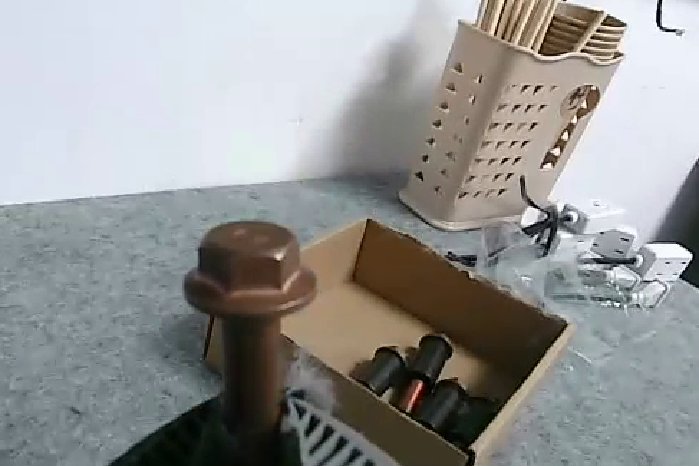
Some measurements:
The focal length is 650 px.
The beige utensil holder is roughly one hundred thirty-two millimetres across.
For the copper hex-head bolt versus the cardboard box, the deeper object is the cardboard box.
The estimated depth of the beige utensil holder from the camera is five hundred four millimetres.
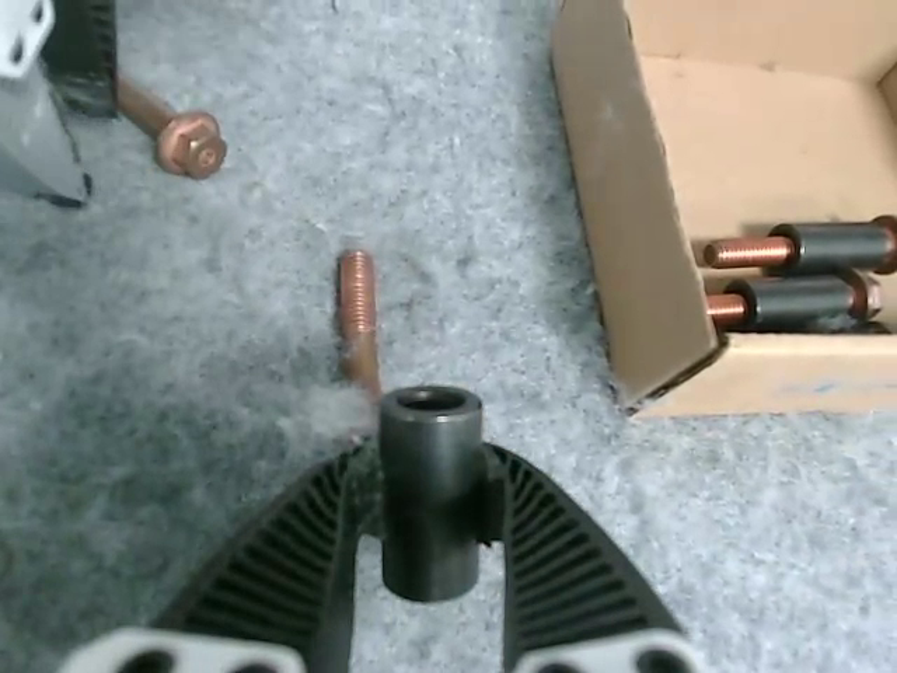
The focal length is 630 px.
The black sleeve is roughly eighteen millimetres across.
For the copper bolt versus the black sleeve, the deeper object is the copper bolt.
